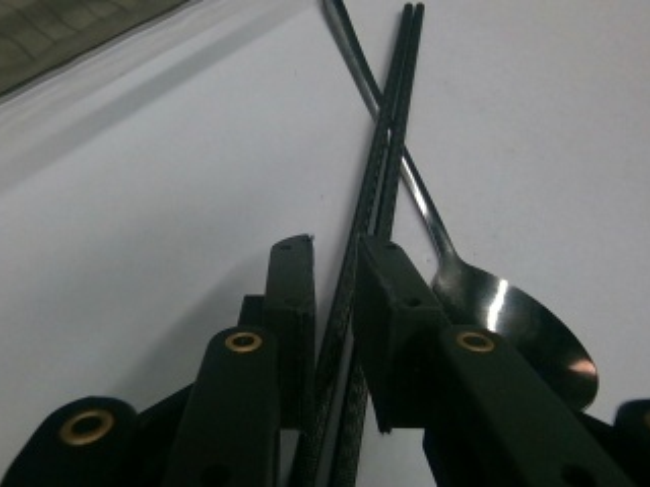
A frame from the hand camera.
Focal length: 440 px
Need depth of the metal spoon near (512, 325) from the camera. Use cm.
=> 11.2
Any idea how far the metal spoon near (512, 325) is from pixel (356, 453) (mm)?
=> 50
